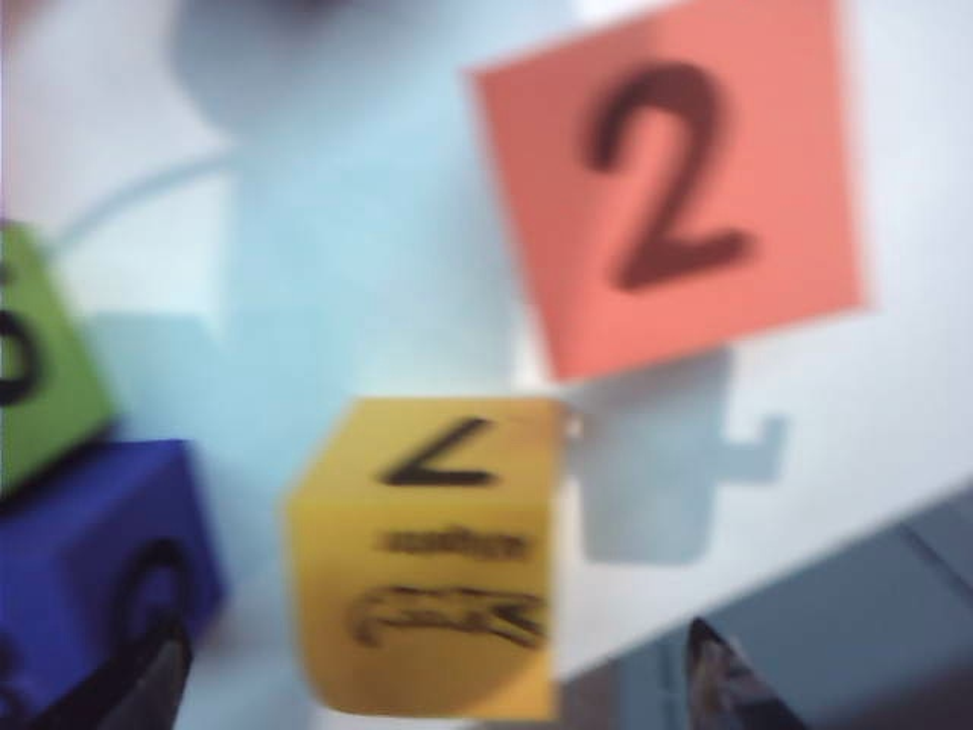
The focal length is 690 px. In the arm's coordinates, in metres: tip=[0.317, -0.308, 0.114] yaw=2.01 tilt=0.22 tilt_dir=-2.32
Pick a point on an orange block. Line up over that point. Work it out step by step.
Orange block: at (671, 143)
Going straight down, the gripper lands at: (460, 537)
Error right in the image ~ 0.030 m
Error up in the image ~ 0.066 m
Image right, in the arm's axes = (cos(yaw), sin(yaw)) = (cos(2.01), sin(2.01)) = (-0.425, 0.905)
Image up, in the arm's axes = (-sin(yaw), cos(yaw)) = (-0.905, -0.425)
Move = error right * image right + error up * image up = 0.030 * (-0.425, 0.905) + 0.066 * (-0.905, -0.425) = (-0.072, -0.001) m
New position = tip + move = (0.317, -0.308) + (-0.072, -0.001) = (0.245, -0.309) m
Distance to move = sqrt((-0.072)**2 + (-0.001)**2) = 0.072 m
Lined up before the move (within 0.02 m)? 0.072 >= 0.02, so no
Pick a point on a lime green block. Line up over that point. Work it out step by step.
Lime green block: at (55, 403)
Going straight down, the gripper lands at: (460, 537)
Error right in the image ~ -0.101 m
Error up in the image ~ 0.006 m
Image right, in the arm's axes = (cos(yaw), sin(yaw)) = (cos(2.01), sin(2.01)) = (-0.425, 0.905)
Image up, in the arm's axes = (-sin(yaw), cos(yaw)) = (-0.905, -0.425)
Move = error right * image right + error up * image up = -0.101 * (-0.425, 0.905) + 0.006 * (-0.905, -0.425) = (0.037, -0.094) m
New position = tip + move = (0.317, -0.308) + (0.037, -0.094) = (0.354, -0.402) m
Distance to move = sqrt(0.037**2 + (-0.094)**2) = 0.101 m
Lined up before the move (within 0.02 m)? 0.101 >= 0.02, so no
